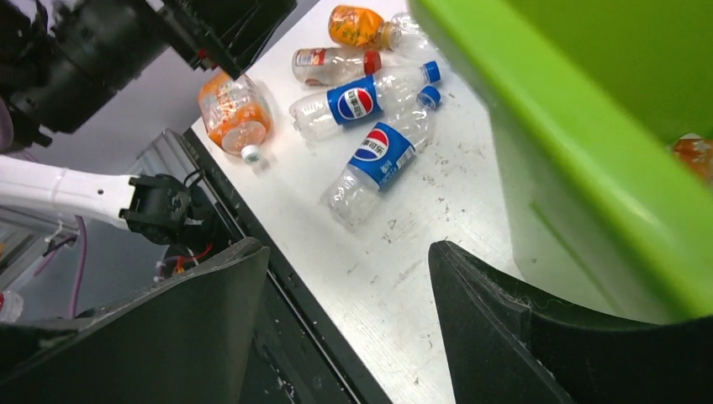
Can you work out the 3D position of the label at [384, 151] relative to the camera? Please use x right, y down, z forward and give the numbers in cm.
Answer: (4.2, -6.7, 49.5)
